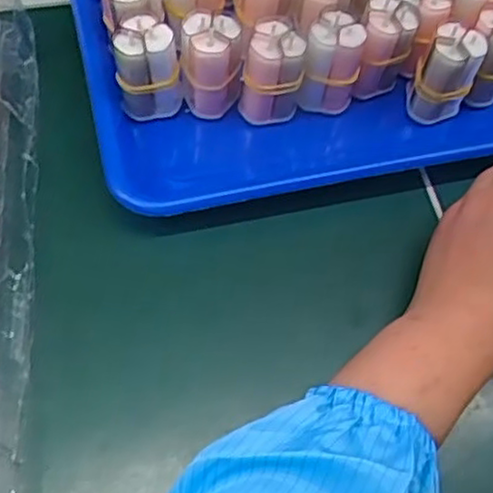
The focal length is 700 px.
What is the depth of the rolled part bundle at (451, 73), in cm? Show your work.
Opposite edges: (465, 27), (422, 124)
Real span ≈ 6.8 cm
Span in pixels = √((465 - 422)² + (124 - 27)²) = 106 px
Depth = focal length × real span / span in pixels = 700 × 6.8 / 106 = 44.9 cm
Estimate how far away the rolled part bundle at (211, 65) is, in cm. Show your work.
Opposite edges: (211, 13), (211, 120)
Real span ≈ 6.6 cm
Span in pixels = 120 - 13 = 107 px
Depth = focal length × real span / span in pixels = 700 × 6.6 / 107 = 43.2 cm
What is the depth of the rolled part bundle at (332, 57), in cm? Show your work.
Opposite edges: (340, 11), (325, 114)
Real span ≈ 6.6 cm
Span in pixels = √((340 - 325)² + (114 - 11)²) = 104 px
Depth = focal length × real span / span in pixels = 700 × 6.6 / 104 = 44.4 cm
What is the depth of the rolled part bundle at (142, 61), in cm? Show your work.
Opposite edges: (140, 14), (153, 120)
Real span ≈ 6.5 cm
Span in pixels = √((153 - 140)² + (120 - 14)²) = 107 px
Depth = focal length × real span / span in pixels = 700 × 6.5 / 107 = 42.5 cm
